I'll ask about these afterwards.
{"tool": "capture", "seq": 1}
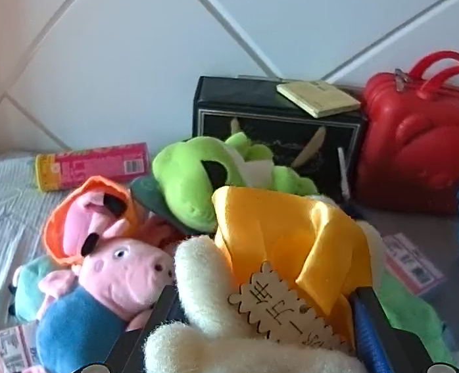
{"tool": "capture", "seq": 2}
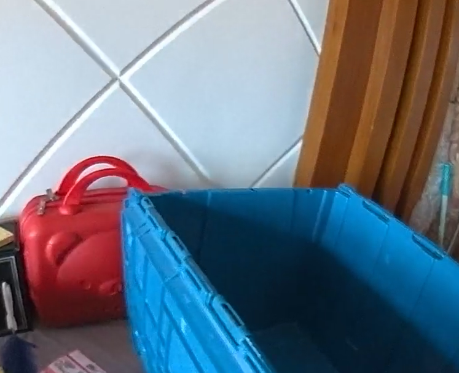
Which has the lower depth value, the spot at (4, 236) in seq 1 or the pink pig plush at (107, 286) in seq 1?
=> Of the spot at (4, 236) in seq 1 and the pink pig plush at (107, 286) in seq 1, the shallower in depth is the pink pig plush at (107, 286) in seq 1.
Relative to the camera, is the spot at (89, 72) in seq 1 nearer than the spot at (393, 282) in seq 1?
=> no
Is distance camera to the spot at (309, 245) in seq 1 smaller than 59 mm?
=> no
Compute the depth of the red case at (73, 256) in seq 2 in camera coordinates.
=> The camera's distance to the red case at (73, 256) in seq 2 comes out to 566 mm.
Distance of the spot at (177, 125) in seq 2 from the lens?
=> The camera's distance to the spot at (177, 125) in seq 2 comes out to 781 mm.
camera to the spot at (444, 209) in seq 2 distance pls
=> Relative to the camera, the spot at (444, 209) in seq 2 sits at a depth of 1172 mm.
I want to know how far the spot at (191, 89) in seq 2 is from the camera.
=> The estimated depth of the spot at (191, 89) in seq 2 from the camera is 766 mm.
